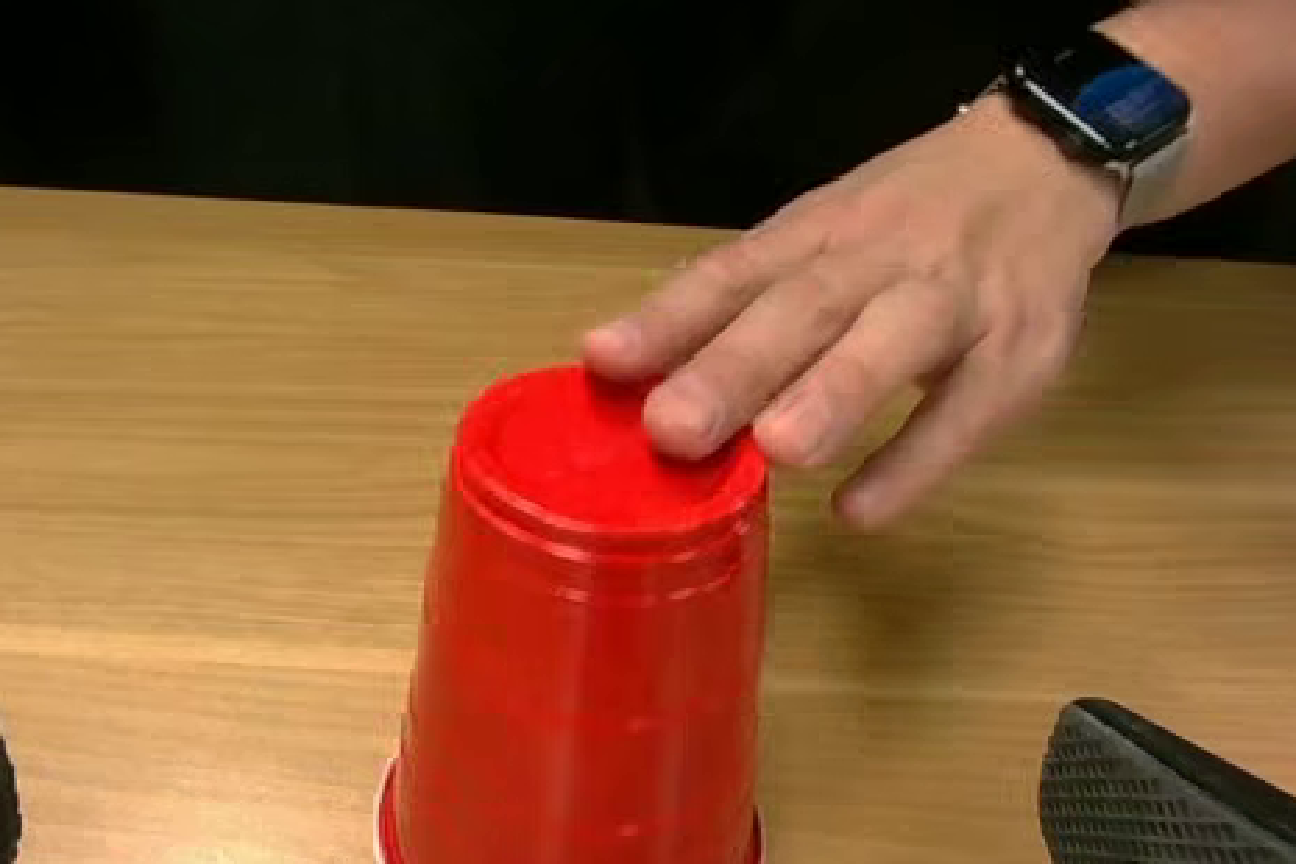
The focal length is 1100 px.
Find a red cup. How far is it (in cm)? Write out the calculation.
Location: (567, 804)
Edges: (420, 656), (752, 728)
Size in the image = sqrt((752 - 420)**2 + (728 - 656)**2) = 340 px
True size ~ 6.9 cm
Distance = focal length * true size / size in the image = 1100 * 6.9 / 340 = 22.3 cm
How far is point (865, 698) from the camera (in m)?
0.31
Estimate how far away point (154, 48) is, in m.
0.64
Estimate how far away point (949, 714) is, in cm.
30.9
